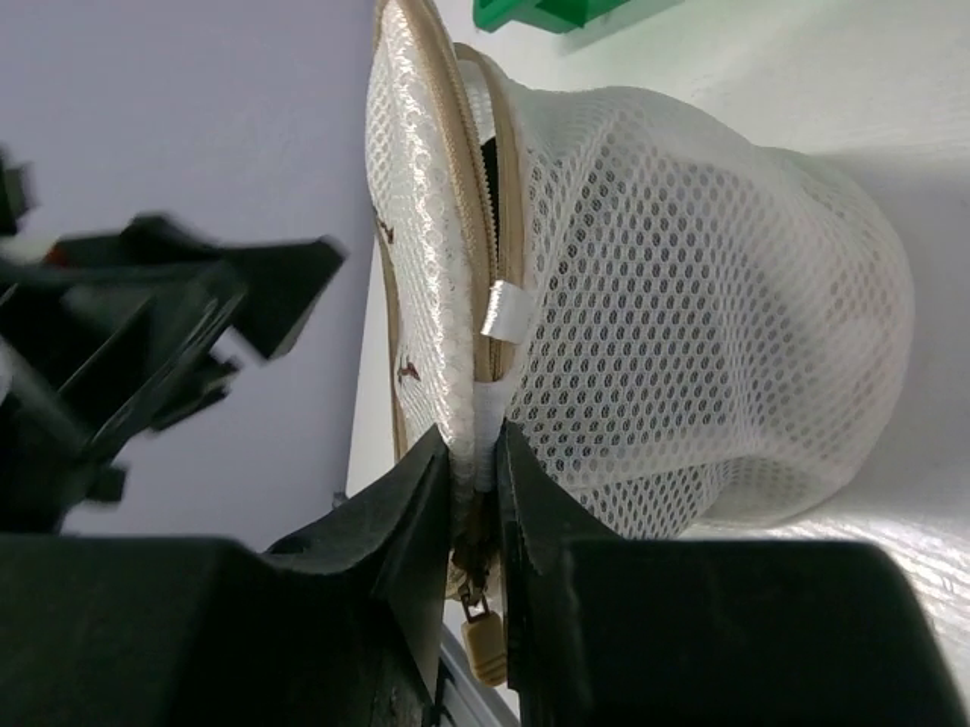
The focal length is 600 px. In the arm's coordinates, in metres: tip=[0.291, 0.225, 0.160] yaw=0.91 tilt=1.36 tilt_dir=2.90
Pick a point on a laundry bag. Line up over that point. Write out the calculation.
Laundry bag: at (634, 283)
Going straight down, the gripper lands at: (847, 455)
Offset right in the picture ≈ 0.029 m, ignoring height (the point only appears left of the landing spot because of the viewpoint)
Offset up in the picture ≈ 0.036 m
Picture right, in the arm's axes = (cos(yaw), sin(yaw)) = (cos(0.91), sin(0.91)) = (0.614, 0.790)
Picture up, in the arm's axes = (-sin(yaw), cos(yaw)) = (-0.790, 0.614)
Move = offset right × picture right + offset up × picture up = 0.029 × (0.614, 0.790) + 0.036 × (-0.790, 0.614) = (-0.011, 0.045) m
New position = tip + move = (0.291, 0.225) + (-0.011, 0.045) = (0.280, 0.270) m
Distance to move = √((-0.011)² + 0.045²) = 0.046 m
Lined up before the move (within 0.02 m)? 0.046 ≥ 0.02, so no
